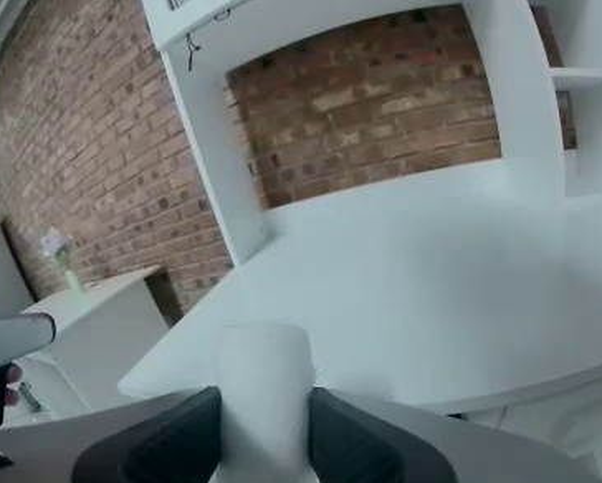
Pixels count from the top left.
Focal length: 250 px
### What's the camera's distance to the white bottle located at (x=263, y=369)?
3.7 inches

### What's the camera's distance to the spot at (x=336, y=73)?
25.1 inches

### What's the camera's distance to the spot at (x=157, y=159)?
31.8 inches

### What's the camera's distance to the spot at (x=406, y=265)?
13.2 inches

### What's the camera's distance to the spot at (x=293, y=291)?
13.7 inches

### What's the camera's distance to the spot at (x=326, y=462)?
3.1 inches

